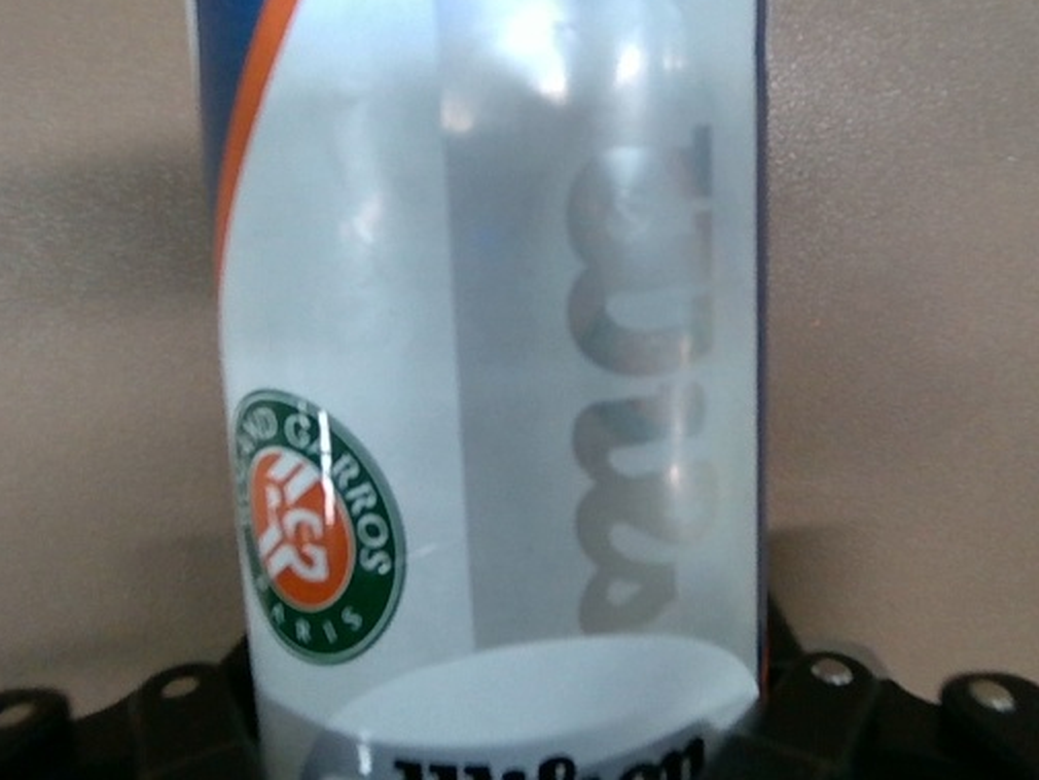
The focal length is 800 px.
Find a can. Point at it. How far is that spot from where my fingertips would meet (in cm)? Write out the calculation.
Where the fingertips would meet: at (532, 579), depth ≈ 16.4 cm
Can: at (478, 7), depth ≈ 7.6 cm
Forward = object depth - fingertip depth = 7.6 - 16.4 = -8.8 cm
Right of the fingertips ≈ 0.1 cm
Down from the fingertips ≈ -8.7 cm
Straight-line distance = sqrt(forward^2 + right^2 + down^2) = sqrt((-8.8)^2 + 0.1^2 + (-8.7)^2) = 12.4 cm
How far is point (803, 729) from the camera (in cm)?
9.5
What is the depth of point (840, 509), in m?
0.154
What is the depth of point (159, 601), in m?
0.154
